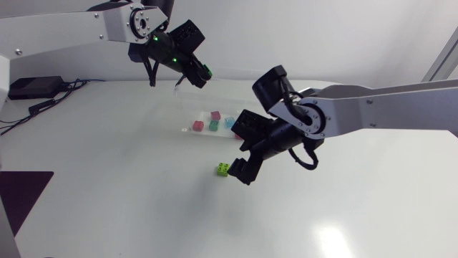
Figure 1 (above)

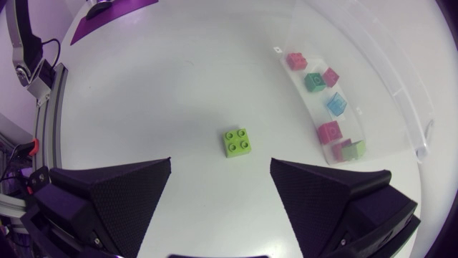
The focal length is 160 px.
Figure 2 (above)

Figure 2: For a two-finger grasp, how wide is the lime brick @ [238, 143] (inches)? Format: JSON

{"value_in": 1.3}

